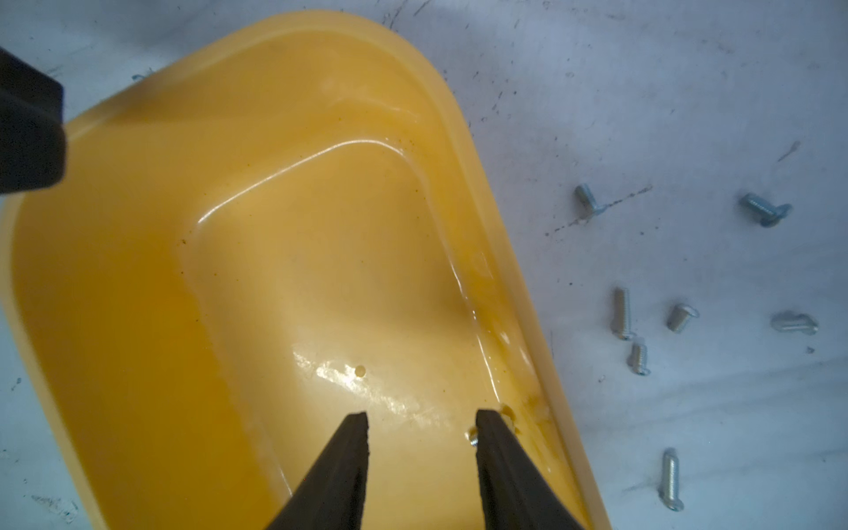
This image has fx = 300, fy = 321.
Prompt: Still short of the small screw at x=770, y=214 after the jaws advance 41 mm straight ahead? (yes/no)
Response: Yes.

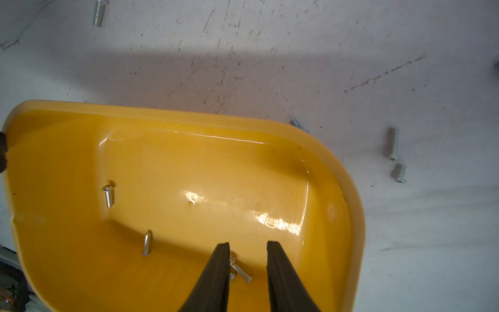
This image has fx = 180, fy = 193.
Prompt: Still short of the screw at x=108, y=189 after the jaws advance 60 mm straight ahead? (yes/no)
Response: Yes.

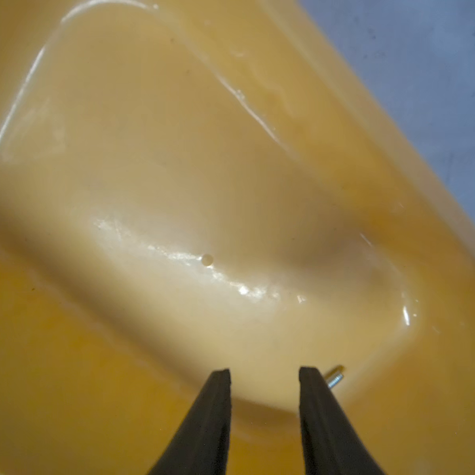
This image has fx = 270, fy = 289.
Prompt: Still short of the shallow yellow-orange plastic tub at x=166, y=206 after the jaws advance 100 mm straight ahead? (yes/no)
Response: No.

